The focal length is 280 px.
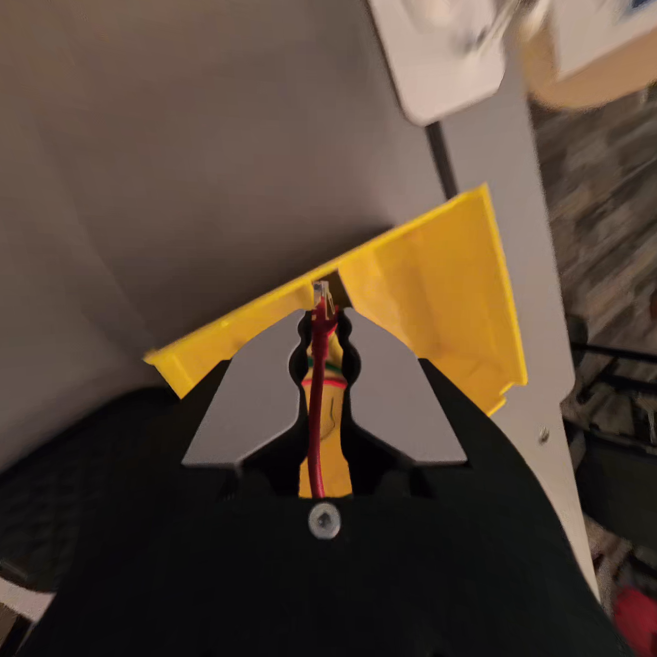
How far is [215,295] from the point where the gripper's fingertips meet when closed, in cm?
15.8

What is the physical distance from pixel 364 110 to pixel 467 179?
160 mm

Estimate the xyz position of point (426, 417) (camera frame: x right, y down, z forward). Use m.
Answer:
(0.027, 0.024, 0.075)

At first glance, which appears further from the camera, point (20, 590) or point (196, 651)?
point (20, 590)

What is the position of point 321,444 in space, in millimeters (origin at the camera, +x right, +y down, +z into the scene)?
(-9, 137, 326)

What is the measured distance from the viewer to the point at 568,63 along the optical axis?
7.36 inches

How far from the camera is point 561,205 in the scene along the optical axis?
60.12 inches

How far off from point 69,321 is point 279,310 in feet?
0.55

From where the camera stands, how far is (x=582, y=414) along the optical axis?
194.6 cm

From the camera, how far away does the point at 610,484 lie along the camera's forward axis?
85.9 cm

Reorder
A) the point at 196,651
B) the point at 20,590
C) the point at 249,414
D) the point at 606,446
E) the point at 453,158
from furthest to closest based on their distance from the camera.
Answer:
1. the point at 606,446
2. the point at 453,158
3. the point at 20,590
4. the point at 249,414
5. the point at 196,651

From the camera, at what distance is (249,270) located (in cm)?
26.8

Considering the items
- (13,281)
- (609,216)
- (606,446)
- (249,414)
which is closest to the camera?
(249,414)

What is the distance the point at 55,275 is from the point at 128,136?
0.12 meters

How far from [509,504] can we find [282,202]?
0.28 metres

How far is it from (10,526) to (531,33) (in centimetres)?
52.1

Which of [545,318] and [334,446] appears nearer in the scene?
[334,446]

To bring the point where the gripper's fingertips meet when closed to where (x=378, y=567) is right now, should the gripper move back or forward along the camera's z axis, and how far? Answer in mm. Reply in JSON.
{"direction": "back", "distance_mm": 101}

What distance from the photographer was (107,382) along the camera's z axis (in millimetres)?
237

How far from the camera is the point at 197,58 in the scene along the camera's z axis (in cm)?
22.7

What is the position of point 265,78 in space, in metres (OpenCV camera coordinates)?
(-0.057, -0.225, 0.248)

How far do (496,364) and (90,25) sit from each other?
46.0cm

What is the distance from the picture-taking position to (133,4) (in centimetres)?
20.7

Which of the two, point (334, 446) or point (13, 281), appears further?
point (334, 446)

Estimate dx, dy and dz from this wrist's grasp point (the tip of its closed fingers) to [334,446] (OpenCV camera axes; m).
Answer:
(0.008, 0.145, 0.178)

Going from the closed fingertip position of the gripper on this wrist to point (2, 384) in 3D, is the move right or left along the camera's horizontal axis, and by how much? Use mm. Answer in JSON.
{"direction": "left", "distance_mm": 248}

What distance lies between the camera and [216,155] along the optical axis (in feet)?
0.80
